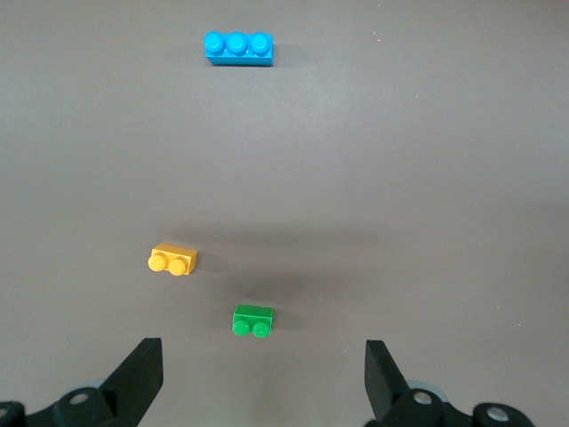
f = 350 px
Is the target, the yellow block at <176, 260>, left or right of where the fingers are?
Left
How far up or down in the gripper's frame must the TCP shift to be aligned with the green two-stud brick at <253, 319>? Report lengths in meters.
0.135 meters down
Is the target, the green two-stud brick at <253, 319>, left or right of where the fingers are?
Left
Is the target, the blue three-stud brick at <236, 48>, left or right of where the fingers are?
Left
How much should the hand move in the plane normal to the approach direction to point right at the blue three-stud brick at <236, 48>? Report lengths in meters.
0.060 meters to the left / 0.263 meters up
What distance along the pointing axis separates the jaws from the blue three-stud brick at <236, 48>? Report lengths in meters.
0.324 meters
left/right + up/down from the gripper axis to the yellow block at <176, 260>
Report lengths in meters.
0.158 meters to the left / 0.034 meters down
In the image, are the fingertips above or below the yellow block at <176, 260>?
Below
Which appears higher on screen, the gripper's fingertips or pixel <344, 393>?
The gripper's fingertips
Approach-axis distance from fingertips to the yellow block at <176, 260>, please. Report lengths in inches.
13.9 inches
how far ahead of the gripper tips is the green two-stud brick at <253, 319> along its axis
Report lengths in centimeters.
37.5 centimeters
